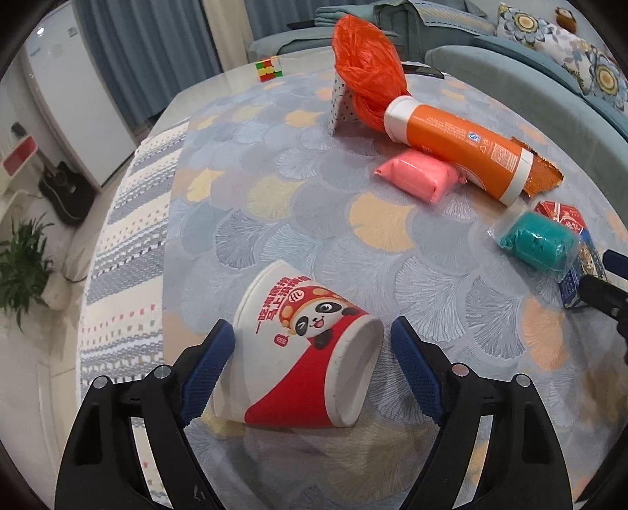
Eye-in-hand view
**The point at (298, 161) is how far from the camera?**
That's 21.6 centimeters.

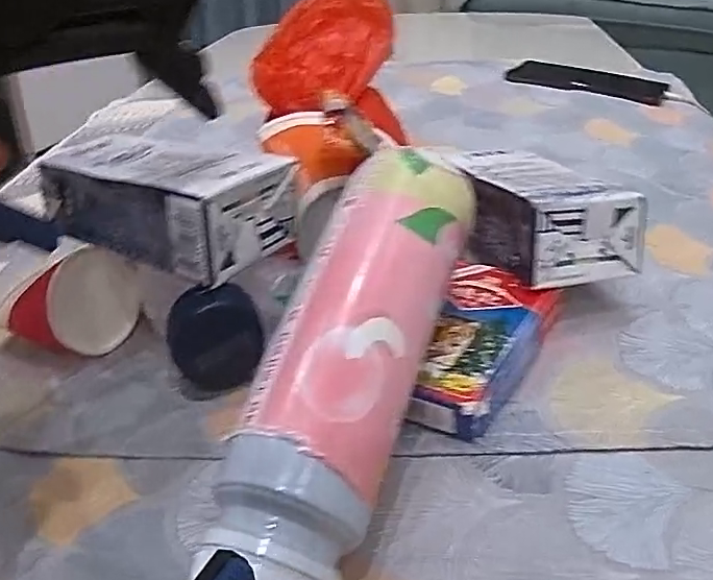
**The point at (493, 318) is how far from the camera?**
That's 25.3 centimeters.

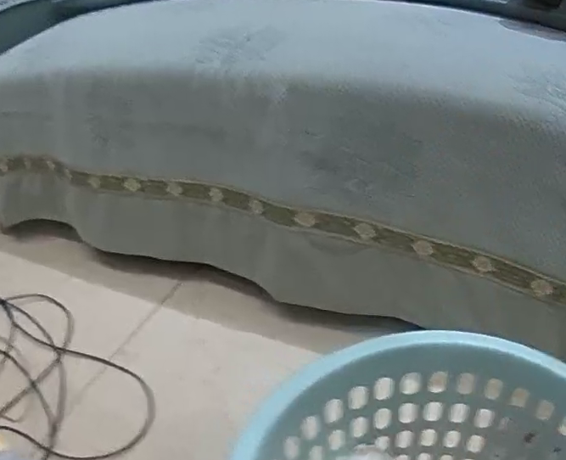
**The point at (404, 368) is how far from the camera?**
That's 34.0 centimeters.

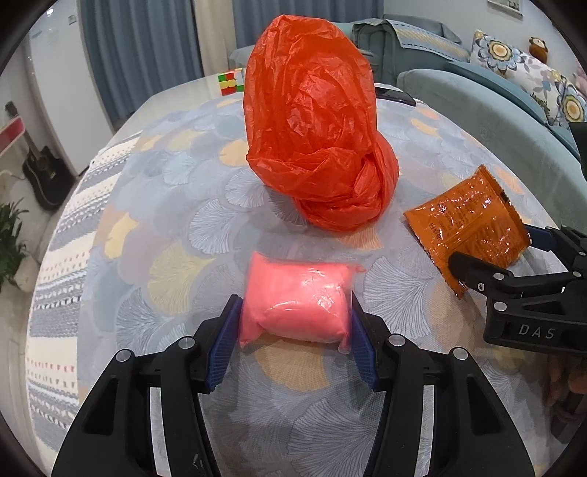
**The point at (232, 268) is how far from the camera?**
That's 14.1 centimeters.

